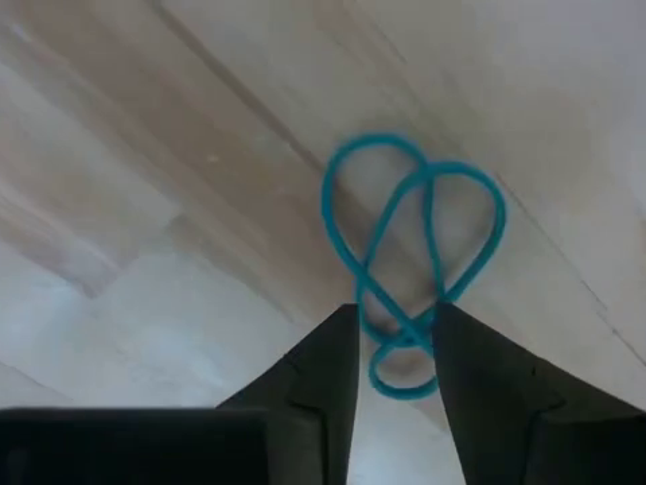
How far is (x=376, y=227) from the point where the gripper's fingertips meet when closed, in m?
0.024

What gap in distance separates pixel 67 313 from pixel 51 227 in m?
0.029

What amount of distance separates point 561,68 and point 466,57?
2.1cm

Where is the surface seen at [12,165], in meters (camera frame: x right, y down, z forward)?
(-0.076, -0.019, 0.113)

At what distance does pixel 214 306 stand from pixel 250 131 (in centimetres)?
5.4

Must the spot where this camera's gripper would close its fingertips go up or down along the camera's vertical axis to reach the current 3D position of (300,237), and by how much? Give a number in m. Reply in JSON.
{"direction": "up", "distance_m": 0.020}

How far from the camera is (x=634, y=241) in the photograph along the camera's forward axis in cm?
10.8

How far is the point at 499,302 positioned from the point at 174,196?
0.304 feet

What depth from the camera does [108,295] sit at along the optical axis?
0.429 feet

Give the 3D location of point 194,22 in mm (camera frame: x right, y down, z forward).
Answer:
(-27, -46, 93)

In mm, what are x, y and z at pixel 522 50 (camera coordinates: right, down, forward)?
(42, -41, 89)

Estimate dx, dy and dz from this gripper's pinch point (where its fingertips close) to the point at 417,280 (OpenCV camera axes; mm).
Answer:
(8, -8, 12)

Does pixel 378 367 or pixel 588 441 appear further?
pixel 378 367

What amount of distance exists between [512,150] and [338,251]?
0.049 metres

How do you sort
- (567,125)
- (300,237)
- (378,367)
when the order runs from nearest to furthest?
1. (567,125)
2. (300,237)
3. (378,367)

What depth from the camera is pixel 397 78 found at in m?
0.095

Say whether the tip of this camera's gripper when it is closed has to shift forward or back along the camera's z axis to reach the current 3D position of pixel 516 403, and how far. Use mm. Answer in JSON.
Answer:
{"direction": "back", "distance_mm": 47}

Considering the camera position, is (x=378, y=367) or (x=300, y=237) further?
(x=378, y=367)

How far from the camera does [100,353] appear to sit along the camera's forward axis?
143mm

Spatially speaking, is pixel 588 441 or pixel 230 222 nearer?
pixel 588 441

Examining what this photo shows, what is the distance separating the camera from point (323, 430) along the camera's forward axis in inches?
2.24

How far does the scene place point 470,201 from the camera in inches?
4.21

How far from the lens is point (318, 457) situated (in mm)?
54

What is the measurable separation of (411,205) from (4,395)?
0.151 m

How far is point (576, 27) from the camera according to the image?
0.086m

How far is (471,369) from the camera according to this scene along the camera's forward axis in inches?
3.05

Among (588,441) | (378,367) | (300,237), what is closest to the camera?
(588,441)
